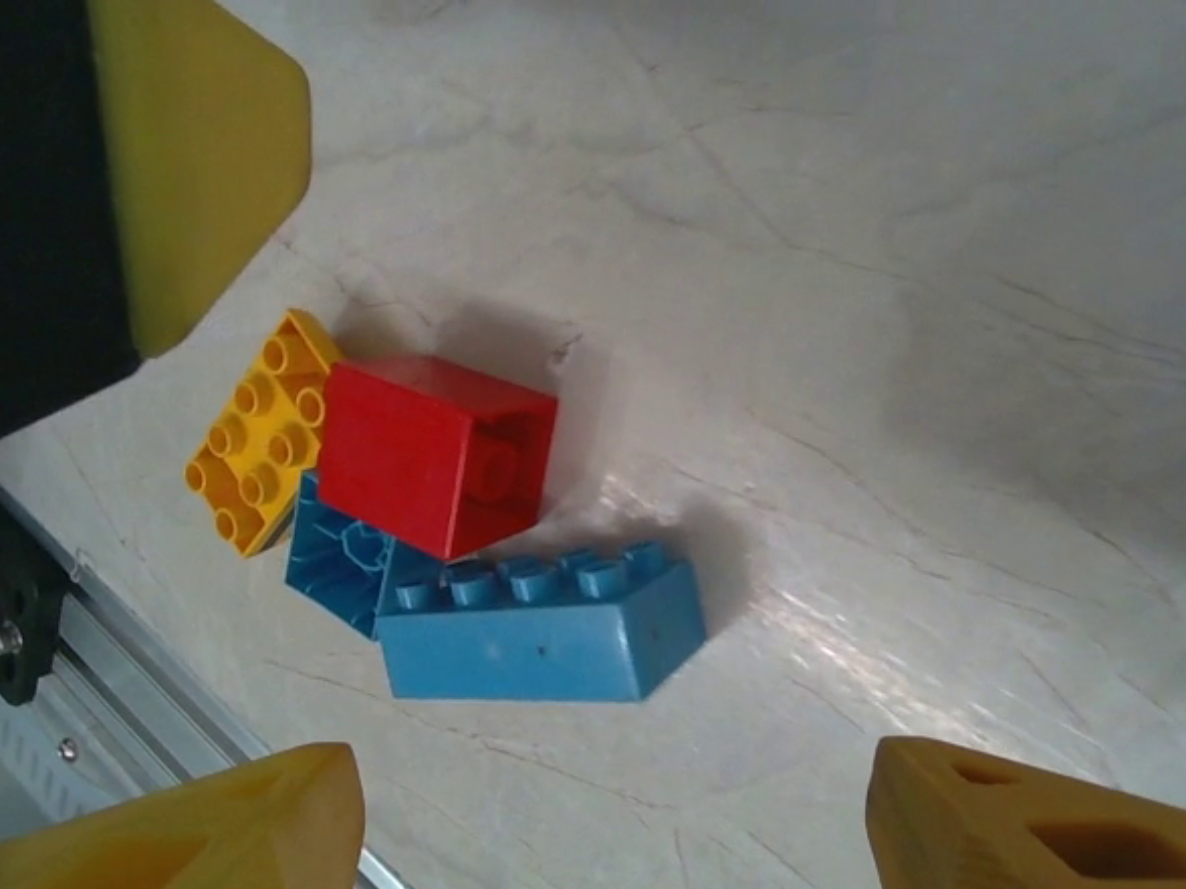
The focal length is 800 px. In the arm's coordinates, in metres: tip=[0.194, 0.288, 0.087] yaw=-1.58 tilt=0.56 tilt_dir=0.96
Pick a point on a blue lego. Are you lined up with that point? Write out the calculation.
Blue lego: at (583, 625)
Going straight down, the gripper lands at: (786, 607)
Error right in the picture: about -0.029 m
Error up in the picture: about 0.001 m
Picture right, in the arm's axes = (cos(yaw), sin(yaw)) = (cos(-1.58), sin(-1.58)) = (-0.009, -1.000)
Picture up, in the arm's axes = (-sin(yaw), cos(yaw)) = (1.000, -0.009)
Move = error right * picture right + error up * picture up = -0.029 * (-0.009, -1.000) + 0.001 * (1.000, -0.009) = (0.001, 0.029) m
Goal = tip + move = (0.194, 0.288) + (0.001, 0.029) = (0.195, 0.317) m
Distance to move = sqrt(0.001^2 + 0.029^2) = 0.029 m
Lined up (within 0.02 m)? 0.029 >= 0.02, so no
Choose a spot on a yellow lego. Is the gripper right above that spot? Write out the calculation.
Yellow lego: at (267, 434)
Going straight down, the gripper lands at: (786, 607)
Error right in the picture: about -0.126 m
Error up in the picture: about 0.033 m
Picture right, in the arm's axes = (cos(yaw), sin(yaw)) = (cos(-1.58), sin(-1.58)) = (-0.009, -1.000)
Picture up, in the arm's axes = (-sin(yaw), cos(yaw)) = (1.000, -0.009)
Move = error right * picture right + error up * picture up = -0.126 * (-0.009, -1.000) + 0.033 * (1.000, -0.009) = (0.034, 0.126) m
Goal = tip + move = (0.194, 0.288) + (0.034, 0.126) = (0.228, 0.414) m
Distance to move = sqrt(0.034^2 + 0.126^2) = 0.131 m
Lined up (within 0.02 m)? 0.131 >= 0.02, so no
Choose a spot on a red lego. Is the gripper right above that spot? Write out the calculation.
Red lego: at (436, 448)
Going straight down, the gripper lands at: (786, 607)
Error right in the picture: about -0.061 m
Error up in the picture: about 0.032 m
Picture right, in the arm's axes = (cos(yaw), sin(yaw)) = (cos(-1.58), sin(-1.58)) = (-0.009, -1.000)
Picture up, in the arm's axes = (-sin(yaw), cos(yaw)) = (1.000, -0.009)
Move = error right * picture right + error up * picture up = -0.061 * (-0.009, -1.000) + 0.032 * (1.000, -0.009) = (0.033, 0.061) m
Goal = tip + move = (0.194, 0.288) + (0.033, 0.061) = (0.227, 0.349) m
Distance to move = sqrt(0.033^2 + 0.061^2) = 0.069 m
Lined up (within 0.02 m)? 0.069 >= 0.02, so no
